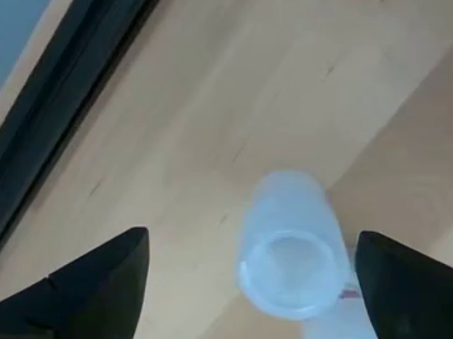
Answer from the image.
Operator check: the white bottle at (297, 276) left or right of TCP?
Looks like right.
